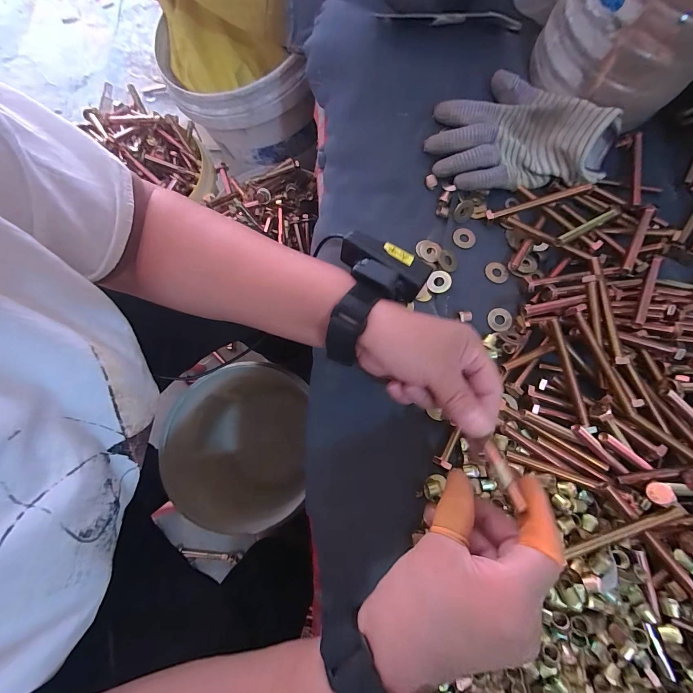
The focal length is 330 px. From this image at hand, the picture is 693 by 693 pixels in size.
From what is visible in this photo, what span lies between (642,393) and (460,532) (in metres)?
0.234

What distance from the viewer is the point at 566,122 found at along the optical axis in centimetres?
35.5

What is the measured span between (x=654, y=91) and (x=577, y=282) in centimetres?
20.8

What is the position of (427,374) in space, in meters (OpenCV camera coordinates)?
(0.056, 0.019, 0.227)

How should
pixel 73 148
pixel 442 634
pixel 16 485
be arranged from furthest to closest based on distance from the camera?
pixel 73 148
pixel 16 485
pixel 442 634

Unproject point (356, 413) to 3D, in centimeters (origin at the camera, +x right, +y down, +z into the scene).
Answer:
(0.9, 6.2, 30.2)

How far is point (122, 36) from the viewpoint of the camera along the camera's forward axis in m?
1.036

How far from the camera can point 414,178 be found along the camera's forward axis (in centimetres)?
37.0

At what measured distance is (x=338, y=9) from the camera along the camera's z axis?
15.90 inches

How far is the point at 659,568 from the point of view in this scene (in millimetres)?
265

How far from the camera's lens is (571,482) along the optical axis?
279 mm

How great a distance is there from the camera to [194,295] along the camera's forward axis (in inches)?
11.00

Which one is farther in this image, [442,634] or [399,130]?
[399,130]

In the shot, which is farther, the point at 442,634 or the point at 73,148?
the point at 73,148

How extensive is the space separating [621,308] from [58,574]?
1.661ft

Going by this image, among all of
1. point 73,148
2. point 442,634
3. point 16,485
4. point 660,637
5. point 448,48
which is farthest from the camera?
point 448,48

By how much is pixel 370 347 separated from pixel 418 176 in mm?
247

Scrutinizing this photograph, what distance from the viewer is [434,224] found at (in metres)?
0.367

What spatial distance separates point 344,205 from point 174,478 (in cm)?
49.6

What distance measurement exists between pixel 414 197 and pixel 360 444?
275 millimetres

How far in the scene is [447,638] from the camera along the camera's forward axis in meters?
0.164

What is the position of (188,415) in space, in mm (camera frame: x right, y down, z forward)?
(-275, 120, 572)

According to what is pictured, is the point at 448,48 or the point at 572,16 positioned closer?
the point at 572,16
